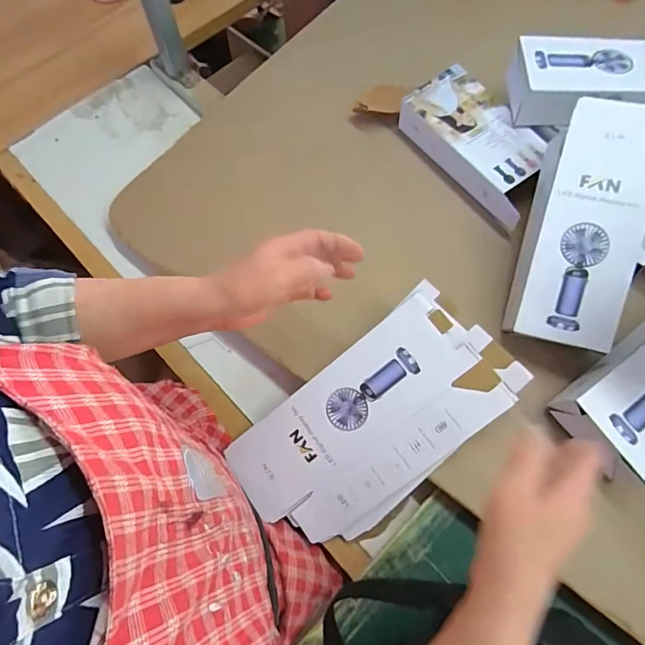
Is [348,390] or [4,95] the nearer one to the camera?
[348,390]

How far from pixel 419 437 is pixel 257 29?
2.07 m

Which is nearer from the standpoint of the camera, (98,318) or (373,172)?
(98,318)

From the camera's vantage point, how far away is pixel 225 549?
0.30 meters

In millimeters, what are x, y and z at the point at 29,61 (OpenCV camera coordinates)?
(-515, -458, 776)

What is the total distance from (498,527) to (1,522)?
0.27 m

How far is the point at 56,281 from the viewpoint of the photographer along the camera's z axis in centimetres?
34.9

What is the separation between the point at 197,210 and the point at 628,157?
52.7 cm

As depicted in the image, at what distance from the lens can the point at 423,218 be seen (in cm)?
65.3

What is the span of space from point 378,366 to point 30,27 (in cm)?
90.7

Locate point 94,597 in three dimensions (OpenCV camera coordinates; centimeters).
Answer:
(-10.5, 12.7, 20.4)

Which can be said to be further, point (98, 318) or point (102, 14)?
point (102, 14)

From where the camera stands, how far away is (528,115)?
54.7 centimetres

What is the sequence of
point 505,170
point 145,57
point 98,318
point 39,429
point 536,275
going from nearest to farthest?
point 39,429
point 98,318
point 536,275
point 505,170
point 145,57

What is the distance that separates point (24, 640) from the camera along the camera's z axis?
0.17 meters

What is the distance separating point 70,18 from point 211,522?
95.5 centimetres

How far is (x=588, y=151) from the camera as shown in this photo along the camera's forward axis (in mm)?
459

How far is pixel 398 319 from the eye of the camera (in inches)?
18.40

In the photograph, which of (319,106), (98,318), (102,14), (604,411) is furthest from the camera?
(102,14)

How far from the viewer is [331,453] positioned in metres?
0.48

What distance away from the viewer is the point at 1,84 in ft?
2.51

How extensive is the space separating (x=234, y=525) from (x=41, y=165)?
2.116ft

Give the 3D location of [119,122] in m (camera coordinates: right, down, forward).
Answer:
(-0.317, -0.314, 0.691)
